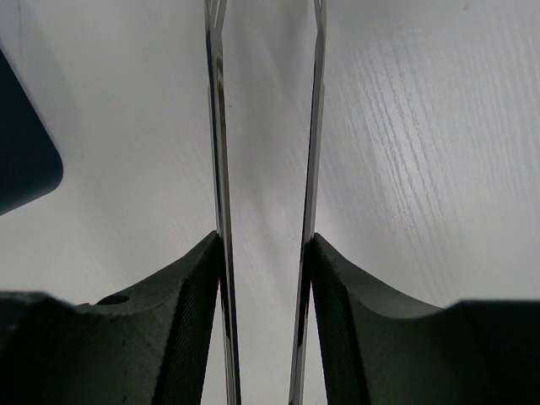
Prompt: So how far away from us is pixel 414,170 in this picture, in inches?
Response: 7.7

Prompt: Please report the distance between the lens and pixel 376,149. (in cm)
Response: 19.5

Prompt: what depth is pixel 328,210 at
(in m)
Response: 0.211

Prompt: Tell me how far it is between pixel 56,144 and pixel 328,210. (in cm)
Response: 18.1

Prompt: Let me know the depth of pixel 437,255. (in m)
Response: 0.215

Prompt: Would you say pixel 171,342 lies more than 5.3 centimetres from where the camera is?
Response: yes

